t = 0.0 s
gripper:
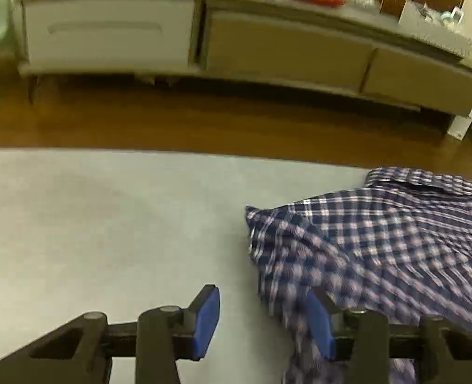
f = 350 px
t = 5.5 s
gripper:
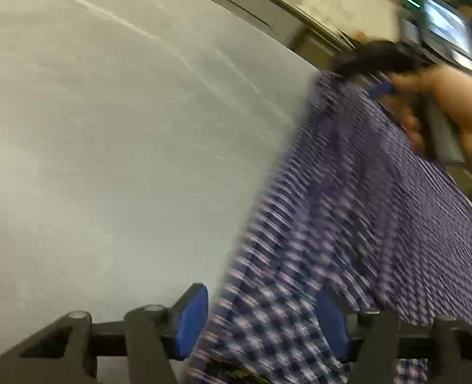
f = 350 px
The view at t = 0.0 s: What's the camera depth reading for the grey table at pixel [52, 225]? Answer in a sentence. It's roughly 21.3 cm from the lens.
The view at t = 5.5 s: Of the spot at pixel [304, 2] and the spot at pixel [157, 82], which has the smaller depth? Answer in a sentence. The spot at pixel [157, 82] is in front.
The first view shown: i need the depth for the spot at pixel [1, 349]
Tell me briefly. Depth: 14.5 cm.
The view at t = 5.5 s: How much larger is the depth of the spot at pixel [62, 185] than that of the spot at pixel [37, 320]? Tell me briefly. About 6.3 cm further away.
